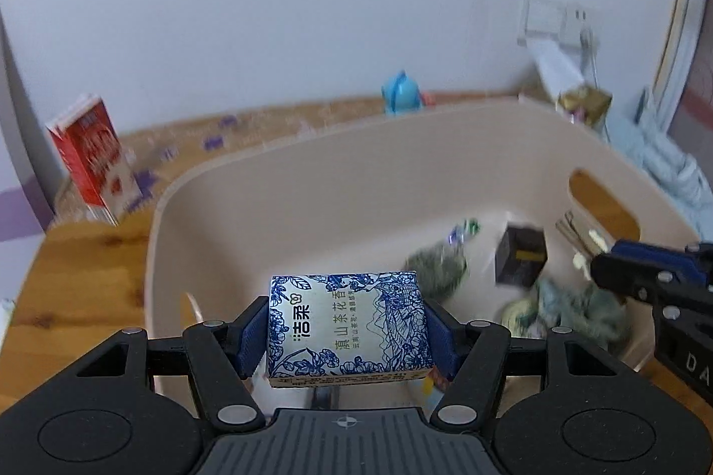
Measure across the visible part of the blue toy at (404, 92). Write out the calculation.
True size: about 4.6 cm
Edge pixels: (383, 98), (419, 88)
Apparent size = sqrt((419 - 383)^2 + (98 - 88)^2) = 37 px
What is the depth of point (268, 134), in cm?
47.1
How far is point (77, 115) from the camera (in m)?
0.277
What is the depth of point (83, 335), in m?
0.259
